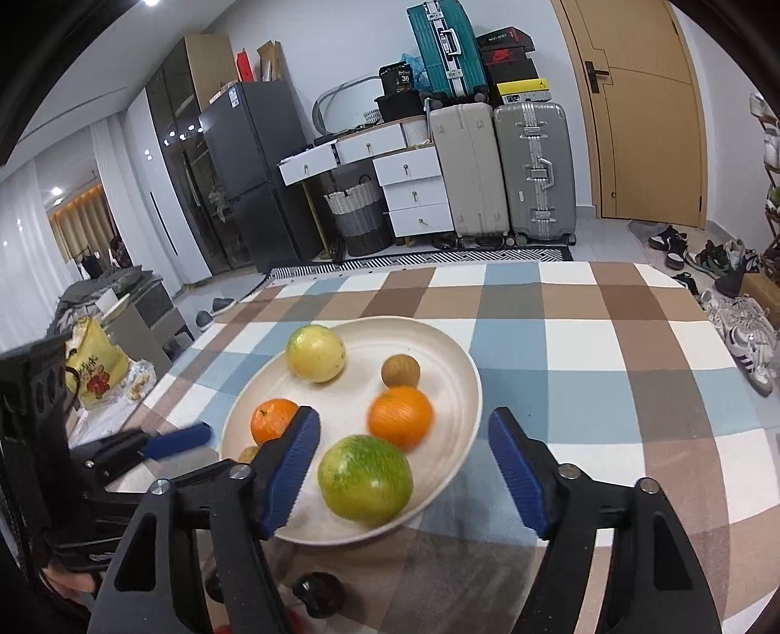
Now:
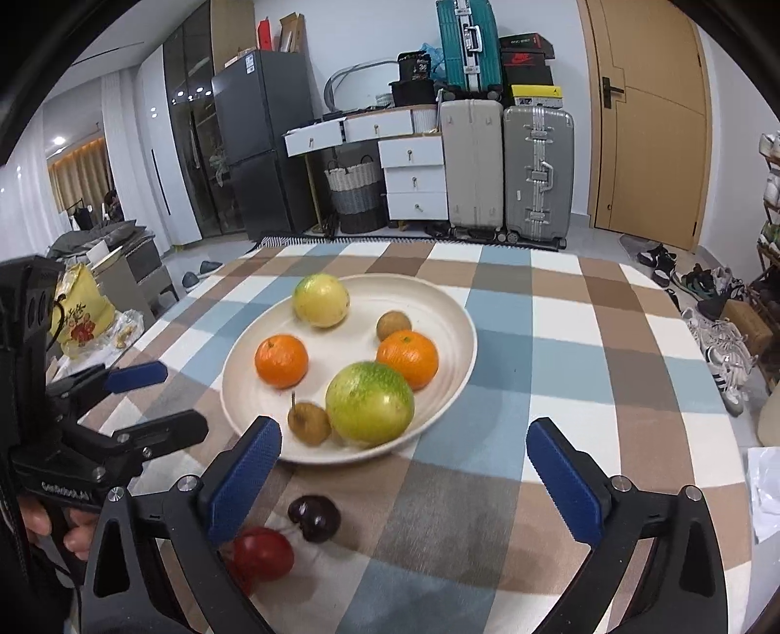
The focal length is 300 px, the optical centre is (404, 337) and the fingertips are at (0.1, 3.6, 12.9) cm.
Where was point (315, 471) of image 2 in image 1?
[318, 550]
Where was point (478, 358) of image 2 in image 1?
[486, 406]
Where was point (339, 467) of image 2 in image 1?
[341, 548]
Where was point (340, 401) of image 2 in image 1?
[328, 484]
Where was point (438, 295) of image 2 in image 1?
[437, 335]
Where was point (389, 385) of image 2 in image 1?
[376, 469]
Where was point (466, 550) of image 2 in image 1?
[477, 622]
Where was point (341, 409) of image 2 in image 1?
[330, 494]
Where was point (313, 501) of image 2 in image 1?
[317, 579]
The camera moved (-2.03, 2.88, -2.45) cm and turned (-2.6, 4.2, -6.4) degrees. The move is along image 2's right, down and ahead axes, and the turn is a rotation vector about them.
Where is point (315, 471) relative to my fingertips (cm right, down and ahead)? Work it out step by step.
Same point in image 1: (318, 550)
Lens distortion: too large to triangulate
Estimated depth ≈ 17.8 cm
Right of the camera ≈ -5.9 cm
Down from the camera ≈ 8.9 cm
From the fingertips = (right, down, depth) − fingertips = (-5.9, 8.9, 17.8) − (0.1, 3.6, 12.9) = (-6.0, 5.3, 4.9) cm
Between the fingers? no
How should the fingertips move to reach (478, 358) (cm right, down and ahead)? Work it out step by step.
Same point in image 1: (486, 406)
Lens distortion: small
Without the rotation = (486, 406) rotated by (2.6, -4.2, 6.4) degrees = (455, 398)
Shift in y = 398 − 358 = 40 px
Pixels from centre = 398 − 337 = 61 px
Depth = (focal length × move down − pixels from centre × move ahead) ÷ shift = (300 × 2.88 − 61 × (-2.45)) ÷ 40 = (864 − (-149.45)) ÷ 40 = 1013.45 ÷ 40 = 25.3 cm
Right of the camera ≈ 6.4 cm
Down from the camera ≈ 1.8 cm
From the fingertips = (right, down, depth) − fingertips = (6.4, 1.8, 25.3) − (0.1, 3.6, 12.9) = (6.3, -1.8, 12.4) cm
Between the fingers? no
